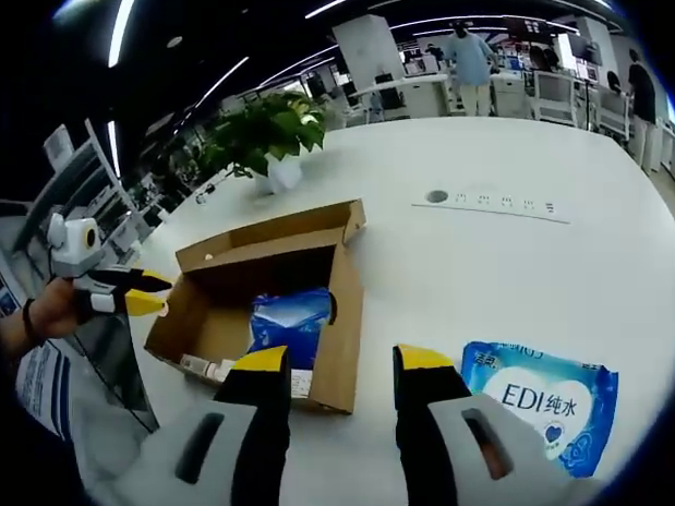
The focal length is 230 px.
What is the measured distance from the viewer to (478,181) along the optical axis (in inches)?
14.36

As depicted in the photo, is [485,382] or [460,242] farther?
[460,242]

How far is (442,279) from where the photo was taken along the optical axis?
261 mm

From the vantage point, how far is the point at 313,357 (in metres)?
0.213

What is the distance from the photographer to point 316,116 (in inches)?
22.53

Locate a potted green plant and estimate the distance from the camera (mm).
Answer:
(269, 137), 517 mm

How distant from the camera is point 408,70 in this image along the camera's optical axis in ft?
12.166

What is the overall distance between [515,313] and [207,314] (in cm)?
46.3

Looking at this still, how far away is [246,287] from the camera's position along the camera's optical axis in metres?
0.318

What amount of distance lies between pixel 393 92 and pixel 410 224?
4.290 m

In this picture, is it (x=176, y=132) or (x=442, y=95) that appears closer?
(x=442, y=95)

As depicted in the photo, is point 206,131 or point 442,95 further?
point 206,131

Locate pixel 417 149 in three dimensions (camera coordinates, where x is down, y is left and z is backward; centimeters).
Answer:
(-27.5, -21.2, -54.4)

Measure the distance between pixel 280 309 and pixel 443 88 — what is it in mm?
3275

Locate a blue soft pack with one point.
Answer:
(289, 320)

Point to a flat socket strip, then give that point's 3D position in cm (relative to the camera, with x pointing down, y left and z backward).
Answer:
[498, 201], at (-8.6, -27.0, -30.9)

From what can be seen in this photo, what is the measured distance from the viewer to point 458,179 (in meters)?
0.392

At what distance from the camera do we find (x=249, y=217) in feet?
1.997

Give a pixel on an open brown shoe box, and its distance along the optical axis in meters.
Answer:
(226,279), 0.316 meters

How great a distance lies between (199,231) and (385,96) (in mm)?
4165

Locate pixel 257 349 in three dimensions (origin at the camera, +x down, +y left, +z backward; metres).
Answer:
(0.109, 0.090, -0.232)
